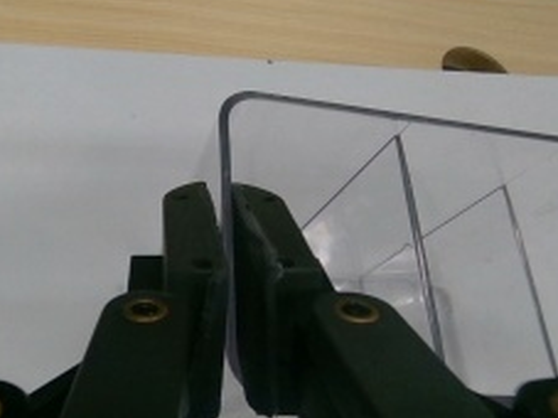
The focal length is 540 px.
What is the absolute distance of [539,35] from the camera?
379 mm

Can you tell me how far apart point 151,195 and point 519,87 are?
214 mm

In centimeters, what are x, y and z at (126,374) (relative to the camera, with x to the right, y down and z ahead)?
(-1.8, 1.9, 6.0)

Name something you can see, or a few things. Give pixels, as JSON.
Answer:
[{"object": "glossy dividers", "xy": [409, 220]}]

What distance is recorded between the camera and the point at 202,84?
0.779 feet

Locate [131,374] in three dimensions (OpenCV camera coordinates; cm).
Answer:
(-1.7, 1.9, 6.0)

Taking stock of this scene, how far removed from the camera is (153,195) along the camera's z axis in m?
0.205

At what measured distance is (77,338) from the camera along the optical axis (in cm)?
17.1

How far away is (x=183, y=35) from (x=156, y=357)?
23.7cm

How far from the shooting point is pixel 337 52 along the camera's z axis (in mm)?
307

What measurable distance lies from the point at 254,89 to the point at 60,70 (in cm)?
8.8

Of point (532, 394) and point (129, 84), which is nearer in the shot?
point (532, 394)

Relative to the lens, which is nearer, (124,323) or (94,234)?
(124,323)

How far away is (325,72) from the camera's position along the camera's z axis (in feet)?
0.875

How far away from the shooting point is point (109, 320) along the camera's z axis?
2.71 inches

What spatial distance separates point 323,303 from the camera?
7.9 cm

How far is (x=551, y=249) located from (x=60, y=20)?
25.4 cm

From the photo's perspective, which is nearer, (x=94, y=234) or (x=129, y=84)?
(x=94, y=234)
